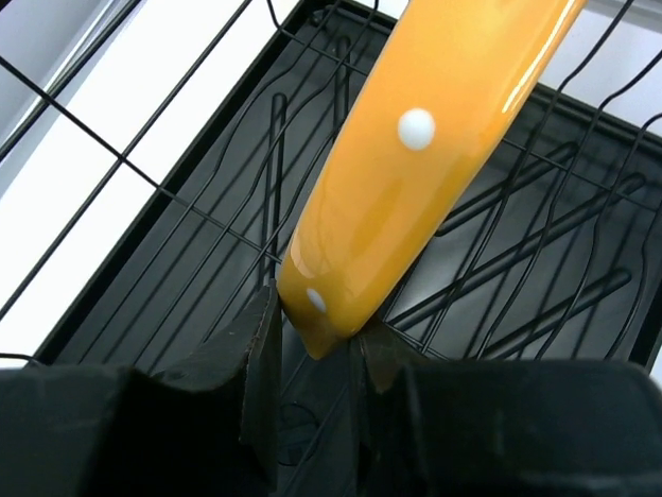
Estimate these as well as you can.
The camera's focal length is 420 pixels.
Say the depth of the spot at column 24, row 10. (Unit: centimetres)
Close to 34.8 centimetres.
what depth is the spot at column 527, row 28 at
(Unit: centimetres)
6.8 centimetres, roughly.
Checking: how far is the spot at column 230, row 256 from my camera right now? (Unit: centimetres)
I'd estimate 27.1 centimetres.
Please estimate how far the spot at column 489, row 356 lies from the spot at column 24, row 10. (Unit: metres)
Roughly 0.447 metres.
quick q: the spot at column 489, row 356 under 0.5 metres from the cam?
yes
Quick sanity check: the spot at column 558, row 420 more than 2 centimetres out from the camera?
yes
